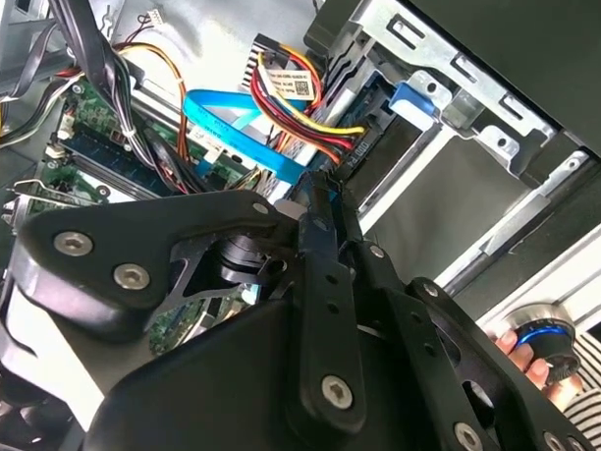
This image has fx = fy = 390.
<question>Relative to the camera, is the spot at pixel 517,107 farther off than the spot at pixel 219,204?</question>
<answer>yep</answer>
<question>please estimate depth for the spot at pixel 60,231</question>
<answer>~2.8 inches</answer>
<question>Find the depth of the spot at pixel 439,421.</question>
<answer>~2.6 inches</answer>
<question>What's the camera depth reading for the spot at pixel 538,231?</question>
<answer>~5.9 inches</answer>
<question>At what distance from the camera does the spot at pixel 71,18 appear?</question>
<answer>~6.3 inches</answer>
